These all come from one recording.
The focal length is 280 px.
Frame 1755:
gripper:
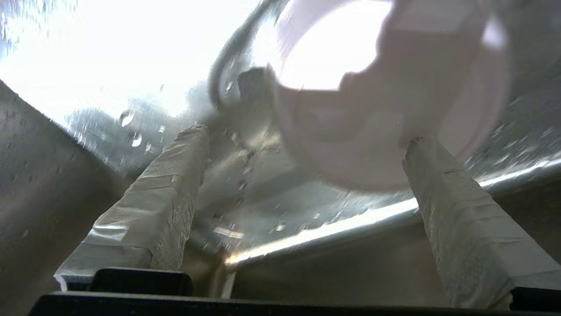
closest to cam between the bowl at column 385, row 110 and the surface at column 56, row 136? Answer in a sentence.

In the comparison between the bowl at column 385, row 110 and the surface at column 56, row 136, the closer to the camera is the bowl at column 385, row 110.

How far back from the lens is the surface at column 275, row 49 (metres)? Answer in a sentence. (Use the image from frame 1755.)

The surface at column 275, row 49 sits 0.15 m from the camera.

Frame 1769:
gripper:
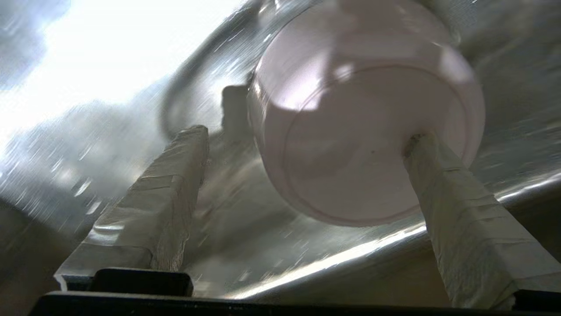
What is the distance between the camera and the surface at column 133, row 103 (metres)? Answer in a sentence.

In this image, the depth of the surface at column 133, row 103 is roughly 0.16 m.

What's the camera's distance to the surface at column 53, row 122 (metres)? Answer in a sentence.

The depth at the surface at column 53, row 122 is 0.16 m.

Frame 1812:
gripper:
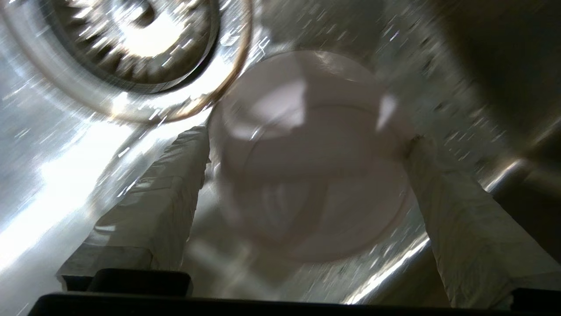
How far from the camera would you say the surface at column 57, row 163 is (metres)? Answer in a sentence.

As far as I can tell, the surface at column 57, row 163 is 0.18 m from the camera.

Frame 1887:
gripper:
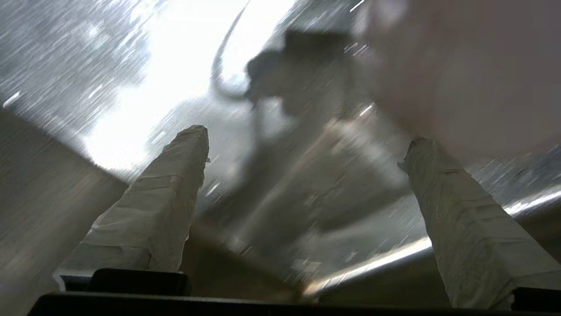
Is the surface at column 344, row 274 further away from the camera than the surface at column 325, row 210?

Yes

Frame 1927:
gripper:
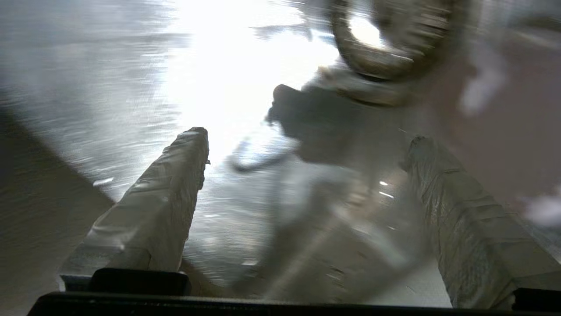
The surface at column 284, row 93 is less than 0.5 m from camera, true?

Yes

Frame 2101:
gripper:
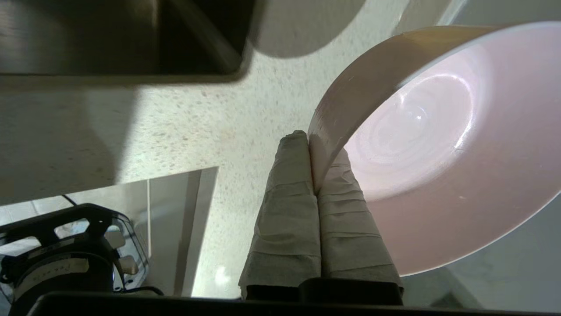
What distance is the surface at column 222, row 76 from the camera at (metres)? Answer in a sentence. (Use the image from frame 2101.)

The estimated depth of the surface at column 222, row 76 from the camera is 0.25 m.

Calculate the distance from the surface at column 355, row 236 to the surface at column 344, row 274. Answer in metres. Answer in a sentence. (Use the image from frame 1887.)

Taking depth into account, the surface at column 355, row 236 and the surface at column 344, row 274 are 0.05 m apart.

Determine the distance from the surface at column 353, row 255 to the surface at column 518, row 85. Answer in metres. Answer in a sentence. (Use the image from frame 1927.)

The distance separating the surface at column 353, row 255 and the surface at column 518, row 85 is roughly 0.18 m.

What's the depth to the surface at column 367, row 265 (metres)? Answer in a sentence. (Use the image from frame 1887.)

In camera coordinates, the surface at column 367, row 265 has a depth of 0.26 m.

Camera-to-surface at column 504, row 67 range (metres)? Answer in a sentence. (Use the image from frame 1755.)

The range from the camera to the surface at column 504, row 67 is 0.14 m.

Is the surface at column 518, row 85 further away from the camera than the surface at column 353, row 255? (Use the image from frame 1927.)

No

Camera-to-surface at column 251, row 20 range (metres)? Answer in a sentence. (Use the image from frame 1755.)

The image puts the surface at column 251, row 20 at a depth of 0.14 m.

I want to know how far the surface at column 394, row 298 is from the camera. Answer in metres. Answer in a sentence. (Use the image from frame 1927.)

The surface at column 394, row 298 is at a depth of 0.25 m.

